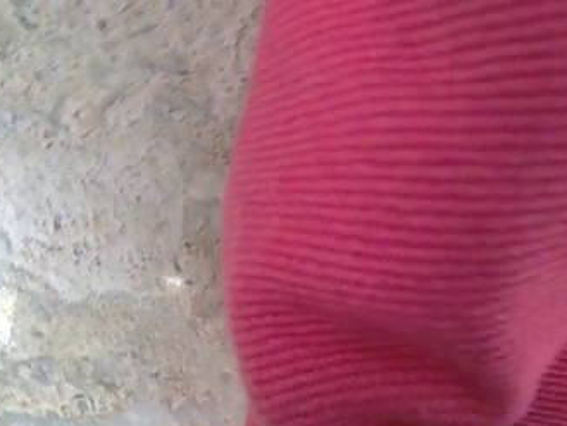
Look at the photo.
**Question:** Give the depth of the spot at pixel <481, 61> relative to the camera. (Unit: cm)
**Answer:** 6.9

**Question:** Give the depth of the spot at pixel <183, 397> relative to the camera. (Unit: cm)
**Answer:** 12.4

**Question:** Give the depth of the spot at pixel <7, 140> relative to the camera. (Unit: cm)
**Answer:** 9.9

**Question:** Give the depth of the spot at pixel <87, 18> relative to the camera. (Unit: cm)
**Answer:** 9.4

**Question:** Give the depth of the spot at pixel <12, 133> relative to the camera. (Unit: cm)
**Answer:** 9.9

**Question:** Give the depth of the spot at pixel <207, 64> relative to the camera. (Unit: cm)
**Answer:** 10.0

